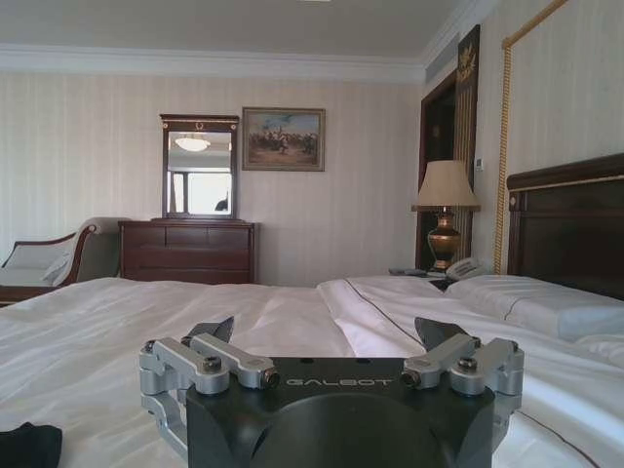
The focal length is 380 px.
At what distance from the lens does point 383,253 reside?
3.784m

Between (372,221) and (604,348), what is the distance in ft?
9.621

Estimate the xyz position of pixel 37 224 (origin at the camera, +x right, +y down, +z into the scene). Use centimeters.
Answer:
(-259.6, -12.1, 364.8)

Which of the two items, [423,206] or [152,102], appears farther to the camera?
[152,102]

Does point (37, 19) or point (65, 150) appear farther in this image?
point (65, 150)

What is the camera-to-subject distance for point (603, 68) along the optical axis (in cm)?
149.2

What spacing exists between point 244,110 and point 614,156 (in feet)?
9.869

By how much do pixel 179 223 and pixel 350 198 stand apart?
1.610 meters

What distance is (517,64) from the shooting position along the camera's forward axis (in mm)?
2076

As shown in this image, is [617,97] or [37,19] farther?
[37,19]

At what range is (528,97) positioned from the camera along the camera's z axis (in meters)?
1.965

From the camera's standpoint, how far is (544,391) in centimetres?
53.7

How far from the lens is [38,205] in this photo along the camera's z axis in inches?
143.23

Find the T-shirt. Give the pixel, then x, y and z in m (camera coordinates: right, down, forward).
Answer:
(30, 445), at (-0.369, 0.278, 0.507)

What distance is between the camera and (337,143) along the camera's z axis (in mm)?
3713

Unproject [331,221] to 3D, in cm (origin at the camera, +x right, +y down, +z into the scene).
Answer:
(23.5, -15.1, 375.3)

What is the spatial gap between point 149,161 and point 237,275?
145.2 cm

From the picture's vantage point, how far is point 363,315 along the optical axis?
3.480 feet
